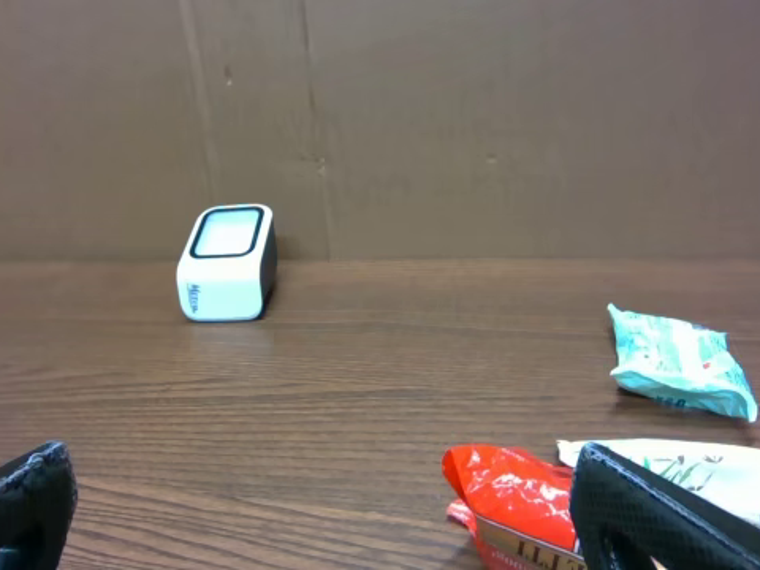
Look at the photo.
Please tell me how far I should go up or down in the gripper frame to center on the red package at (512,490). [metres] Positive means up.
-0.120
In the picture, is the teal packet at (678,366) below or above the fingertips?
above
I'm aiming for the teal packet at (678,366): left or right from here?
right
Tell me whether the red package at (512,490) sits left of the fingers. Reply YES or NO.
NO
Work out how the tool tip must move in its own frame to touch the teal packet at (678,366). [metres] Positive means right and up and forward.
[0.247, -0.129, 0.227]
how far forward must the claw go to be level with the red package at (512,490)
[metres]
0.109
